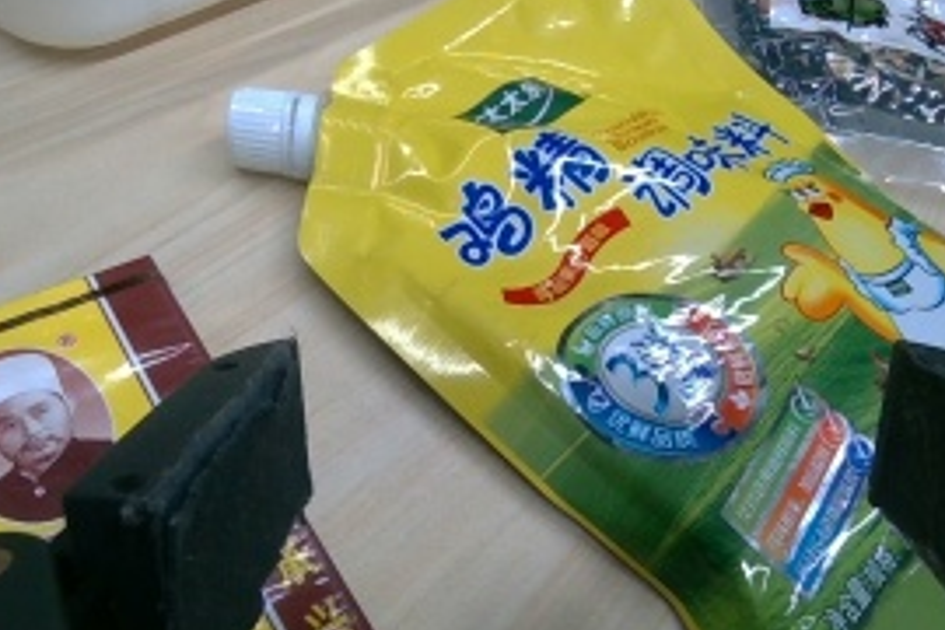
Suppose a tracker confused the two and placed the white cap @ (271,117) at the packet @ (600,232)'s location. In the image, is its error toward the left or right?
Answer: Right
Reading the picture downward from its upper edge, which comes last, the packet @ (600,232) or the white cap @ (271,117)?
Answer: The packet
